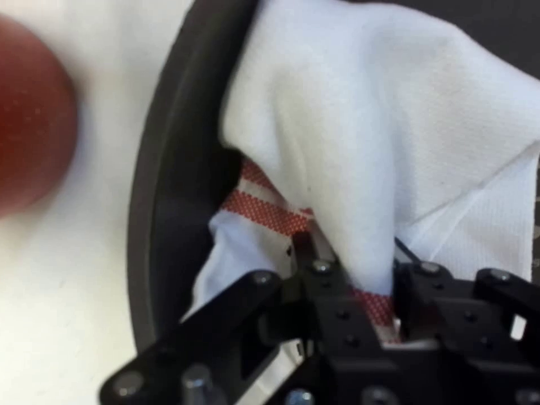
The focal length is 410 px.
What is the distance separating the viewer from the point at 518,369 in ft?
0.262

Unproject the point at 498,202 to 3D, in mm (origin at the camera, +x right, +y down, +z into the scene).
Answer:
(80, 0, 145)

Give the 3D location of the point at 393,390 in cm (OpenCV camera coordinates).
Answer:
(2.2, 3.4, 7.4)

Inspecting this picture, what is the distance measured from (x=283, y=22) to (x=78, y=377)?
0.601 feet

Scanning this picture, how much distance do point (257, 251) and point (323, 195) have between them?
1.56 inches

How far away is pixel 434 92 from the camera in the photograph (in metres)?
0.136

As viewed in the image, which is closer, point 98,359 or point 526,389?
point 526,389

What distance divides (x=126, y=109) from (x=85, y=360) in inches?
4.70

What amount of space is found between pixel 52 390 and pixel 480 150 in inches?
8.45

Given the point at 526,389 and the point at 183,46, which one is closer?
the point at 526,389

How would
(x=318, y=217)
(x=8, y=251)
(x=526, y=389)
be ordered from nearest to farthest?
1. (x=526, y=389)
2. (x=318, y=217)
3. (x=8, y=251)

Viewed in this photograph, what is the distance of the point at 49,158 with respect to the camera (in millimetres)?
151

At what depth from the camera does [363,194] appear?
13.0cm

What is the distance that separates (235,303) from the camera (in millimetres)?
108

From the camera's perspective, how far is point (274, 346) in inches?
4.79

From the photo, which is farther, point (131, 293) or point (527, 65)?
point (527, 65)

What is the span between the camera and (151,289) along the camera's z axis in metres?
0.128

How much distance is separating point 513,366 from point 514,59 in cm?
11.9

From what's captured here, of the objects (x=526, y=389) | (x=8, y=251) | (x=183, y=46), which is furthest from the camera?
(x=8, y=251)

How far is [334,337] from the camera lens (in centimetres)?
9.1

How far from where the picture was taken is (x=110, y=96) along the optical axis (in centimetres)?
17.0

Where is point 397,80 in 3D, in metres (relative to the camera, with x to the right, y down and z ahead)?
(0.042, -0.040, 0.137)

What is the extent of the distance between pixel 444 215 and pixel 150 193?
10.1 centimetres
